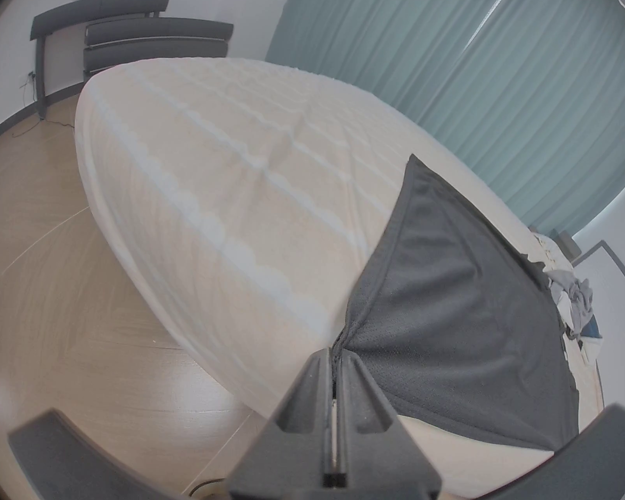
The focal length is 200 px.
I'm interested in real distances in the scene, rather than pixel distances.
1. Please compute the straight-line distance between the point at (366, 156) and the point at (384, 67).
1619 mm
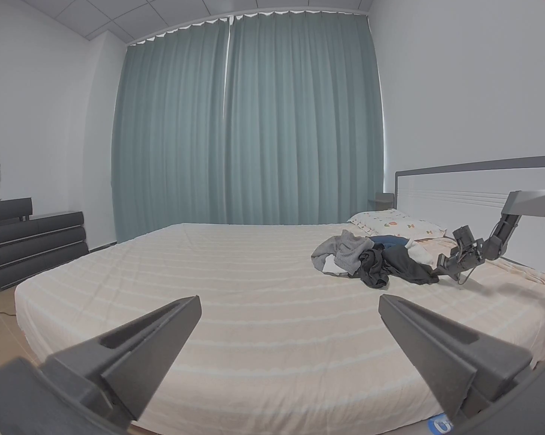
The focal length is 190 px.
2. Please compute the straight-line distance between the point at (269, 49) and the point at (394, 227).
2190 mm
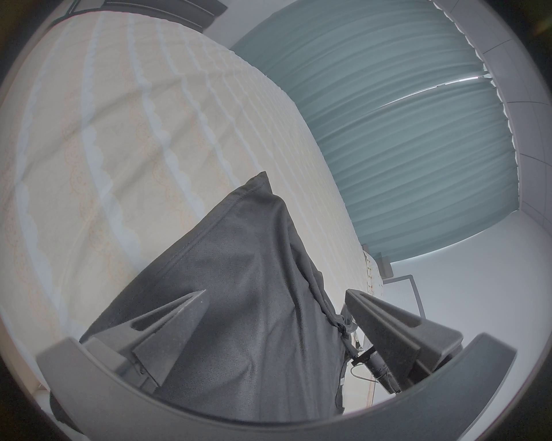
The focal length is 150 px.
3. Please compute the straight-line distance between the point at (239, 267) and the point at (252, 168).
166 mm
